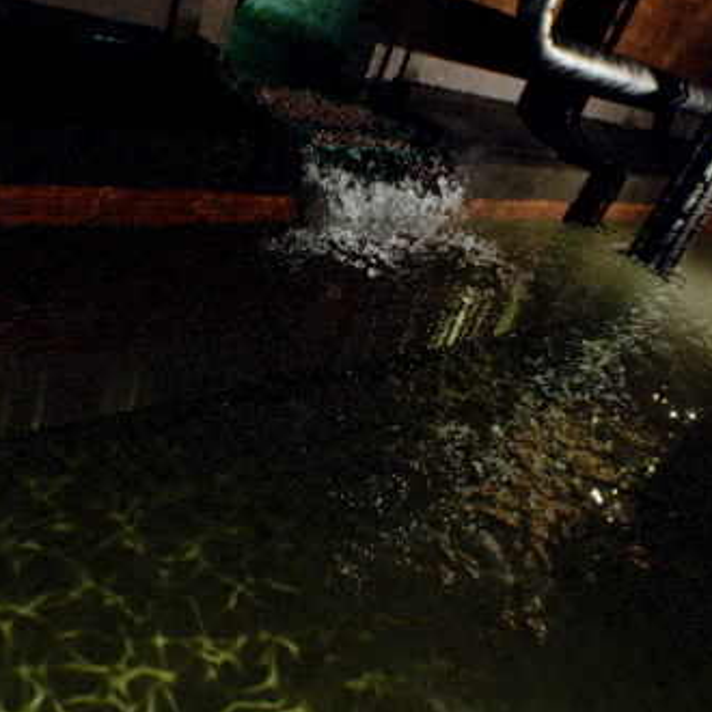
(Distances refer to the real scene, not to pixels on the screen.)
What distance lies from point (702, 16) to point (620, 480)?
12.4 metres

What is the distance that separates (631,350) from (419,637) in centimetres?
1397

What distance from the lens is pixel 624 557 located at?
12678mm

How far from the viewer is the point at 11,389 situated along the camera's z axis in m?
8.32

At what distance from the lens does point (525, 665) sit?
1040 centimetres

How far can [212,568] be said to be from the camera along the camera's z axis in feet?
30.9

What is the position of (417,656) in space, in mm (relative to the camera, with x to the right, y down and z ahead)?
(770, 4057, 9770)

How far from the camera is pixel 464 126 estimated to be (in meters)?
14.0

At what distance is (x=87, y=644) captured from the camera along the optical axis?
7.87 meters

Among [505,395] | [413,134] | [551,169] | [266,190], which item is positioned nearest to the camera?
[266,190]

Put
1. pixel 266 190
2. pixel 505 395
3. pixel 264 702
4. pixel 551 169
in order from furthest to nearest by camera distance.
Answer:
pixel 505 395, pixel 551 169, pixel 266 190, pixel 264 702

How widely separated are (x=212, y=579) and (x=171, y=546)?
0.70m

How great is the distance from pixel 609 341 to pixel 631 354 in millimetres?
5978

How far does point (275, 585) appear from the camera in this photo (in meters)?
9.60

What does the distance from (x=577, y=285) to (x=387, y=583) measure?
1113cm

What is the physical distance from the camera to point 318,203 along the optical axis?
10159 millimetres

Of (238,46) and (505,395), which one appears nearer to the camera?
(238,46)

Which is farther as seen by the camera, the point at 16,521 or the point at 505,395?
the point at 505,395

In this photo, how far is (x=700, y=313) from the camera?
72.4ft

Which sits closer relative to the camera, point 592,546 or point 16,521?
point 16,521

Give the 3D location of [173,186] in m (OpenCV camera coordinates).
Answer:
(-2.25, -2.08, 8.12)

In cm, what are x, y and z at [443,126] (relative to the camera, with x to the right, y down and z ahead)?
(162, -448, 1332)

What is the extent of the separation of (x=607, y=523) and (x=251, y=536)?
22.2 feet
